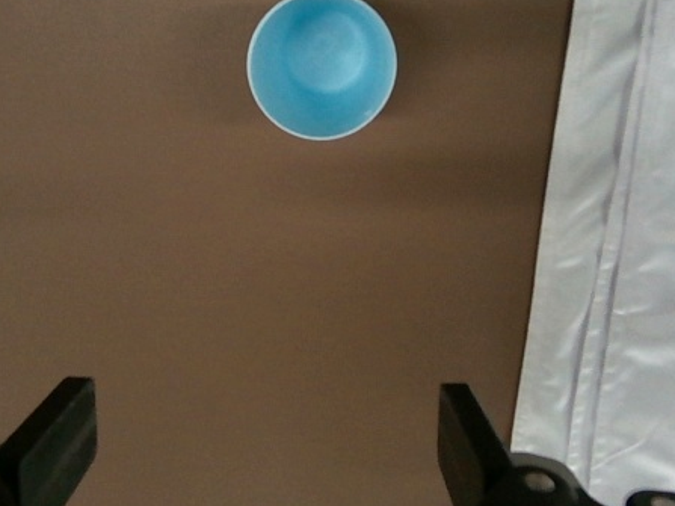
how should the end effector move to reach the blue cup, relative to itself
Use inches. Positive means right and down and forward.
0.8, -5.0, 8.8
